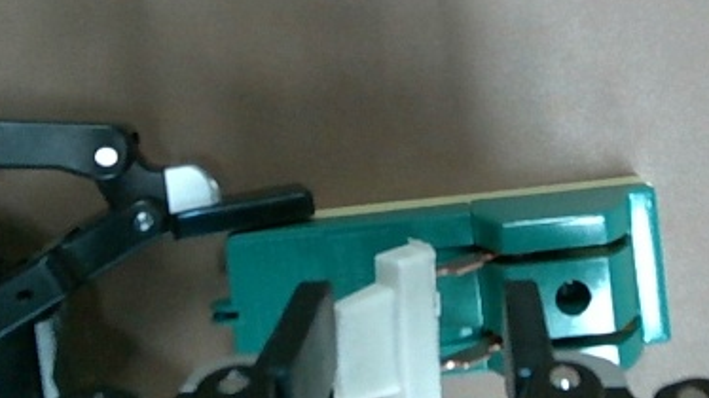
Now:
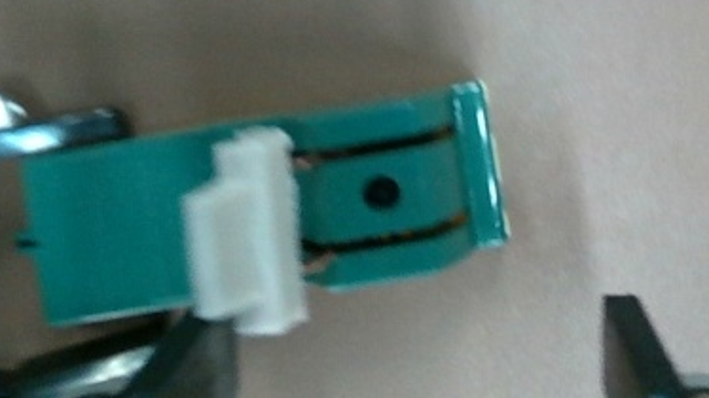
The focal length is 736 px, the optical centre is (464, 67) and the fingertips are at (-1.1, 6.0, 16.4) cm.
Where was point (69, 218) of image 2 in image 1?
[267, 294]
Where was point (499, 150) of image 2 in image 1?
[664, 250]
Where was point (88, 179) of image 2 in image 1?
[286, 258]
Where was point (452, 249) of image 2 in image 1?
[632, 354]
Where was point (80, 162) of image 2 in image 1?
[280, 242]
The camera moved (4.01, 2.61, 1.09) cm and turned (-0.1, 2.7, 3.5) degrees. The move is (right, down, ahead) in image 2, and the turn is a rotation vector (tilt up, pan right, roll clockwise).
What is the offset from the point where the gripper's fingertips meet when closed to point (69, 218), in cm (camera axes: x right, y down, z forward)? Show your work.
Same point in image 1: (267, 294)
Lens distortion: small
With the camera's turn undone = (267, 294) rotated by (0.1, -2.7, -3.5) degrees = (244, 308)
Parallax in x = 244 - 69 = 175 px
Pixels from centre = 244 - 464 = -220 px
Depth = (focal length * move right - pixels from centre * move ahead) / parallax = (736 * 4.01 - (-220) * 1.09) / 175 = (2951.36 - (-239.8)) / 175 = 3191.16 / 175 = 18.2 cm
Right of the camera = (x - centre x) * depth / focal length = (69 - 464) * 18.2 / 736 = -9.8 cm
Down from the camera = (y - centre y) * depth / focal length = (218 - 67) * 18.2 / 736 = 3.7 cm
Offset = (right, down, depth) - fingertips = (-9.8, 3.7, 18.2) - (-1.1, 6.0, 16.4) = (-8.7, -2.3, 1.8) cm
Would closing now pinch that exact spot? no
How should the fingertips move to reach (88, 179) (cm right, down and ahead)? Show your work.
Same point in image 1: (286, 258)
Lens distortion: small
With the camera's turn undone = (286, 258) rotated by (0.1, -2.7, -3.5) degrees = (261, 271)
Parallax in x = 261 - 88 = 173 px
Pixels from centre = 261 - 464 = -203 px
Depth = (focal length * move right - pixels from centre * move ahead) / parallax = (736 * 4.01 - (-203) * 1.09) / 173 = (2951.36 - (-221.27)) / 173 = 3172.63 / 173 = 18.3 cm
Right of the camera = (x - centre x) * depth / focal length = (88 - 464) * 18.3 / 736 = -9.3 cm
Down from the camera = (y - centre y) * depth / focal length = (179 - 67) * 18.3 / 736 = 2.8 cm
Offset = (right, down, depth) - fingertips = (-9.3, 2.8, 18.3) - (-1.1, 6.0, 16.4) = (-8.2, -3.2, 1.9) cm
Would closing now pinch that exact spot? no
